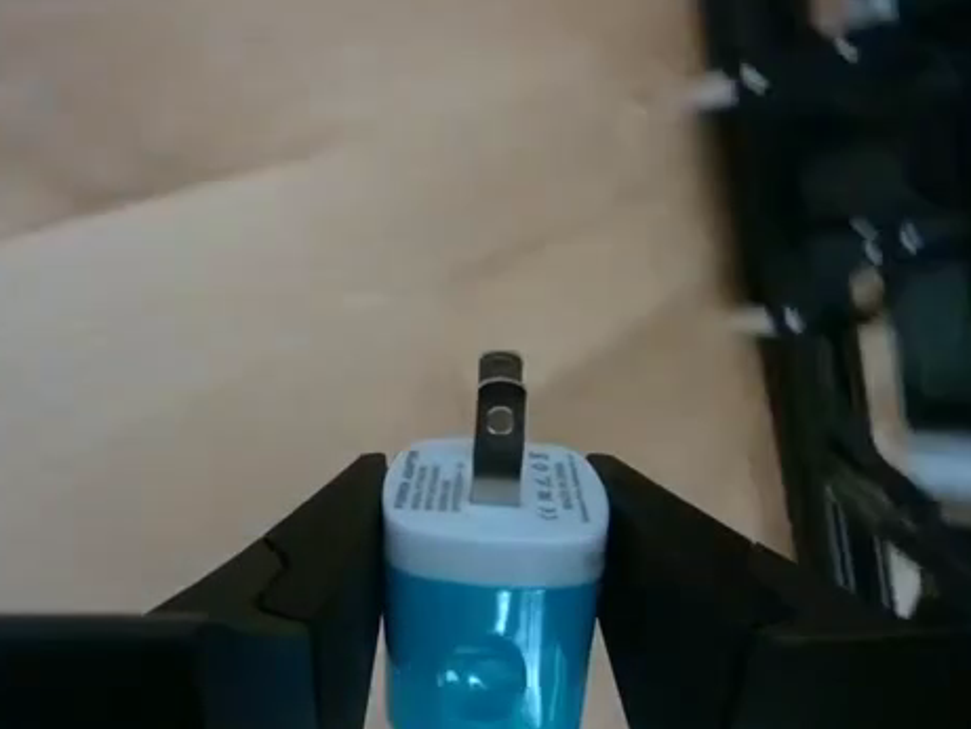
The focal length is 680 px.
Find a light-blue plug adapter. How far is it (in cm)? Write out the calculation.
Pixel: (489, 580)
Endpoints: (384, 543), (605, 543)
Span in pixels = 605 - 384 = 221 px
Physical span ≈ 2.6 cm
Distance from the camera = focal length * physical span / span in pixels = 680 * 2.6 / 221 = 8.0 cm
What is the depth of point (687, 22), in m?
0.305
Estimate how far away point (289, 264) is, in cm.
18.1
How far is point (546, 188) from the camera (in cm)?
24.6
